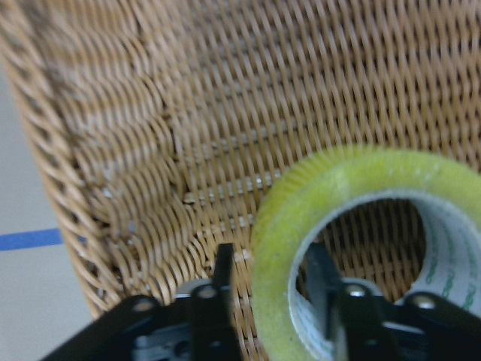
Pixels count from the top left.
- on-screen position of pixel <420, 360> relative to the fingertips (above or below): Below.
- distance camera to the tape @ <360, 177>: 131 mm.
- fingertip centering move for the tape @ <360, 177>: Right by 31 mm; up by 44 mm.
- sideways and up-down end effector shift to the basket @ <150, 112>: Left by 63 mm; up by 67 mm.
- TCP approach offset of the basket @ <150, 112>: 38 mm.
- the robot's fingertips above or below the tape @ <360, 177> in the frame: Below.
